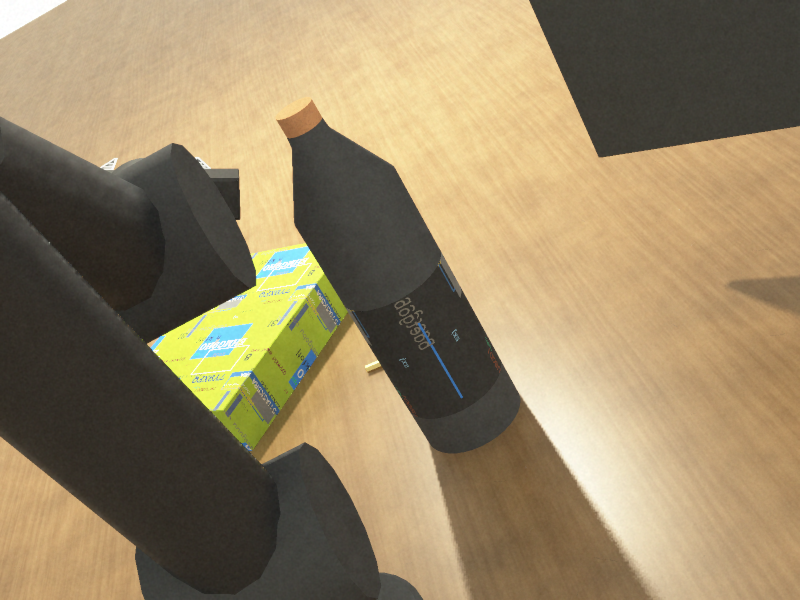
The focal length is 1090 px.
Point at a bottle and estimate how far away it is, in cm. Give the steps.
Position in the image: (396, 285)
Edge pixels: (288, 105), (494, 438)
Span in the image = √((494 - 288)² + (438 - 105)²) = 392 px
Physical span ≈ 31.6 cm
Distance = focal length · physical span / span in the image = 1090 · 31.6 / 392 = 87.9 cm
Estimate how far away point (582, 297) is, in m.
1.00
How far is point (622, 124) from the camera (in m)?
0.93
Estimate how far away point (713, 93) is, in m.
0.86
